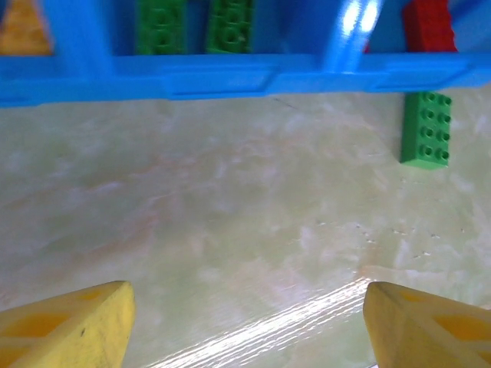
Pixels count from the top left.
Someone wants to drag the blue tray at [309, 42] to the green brick at [161, 19]. Do they drag it right or left in the picture?
A: right
B: left
B

In image coordinates, is the green lego at [426, 114] located right or left of the blue tray at [309, 42]?
A: left
B: right
B

would the gripper's fingertips end up beyond the green brick at [161, 19] after going 7 centimetres forward?
A: Yes
B: No
B

Would a 10 centimetres advance along the gripper axis leave the fingertips short of the level of the blue tray at [309, 42]?
A: No
B: Yes
B

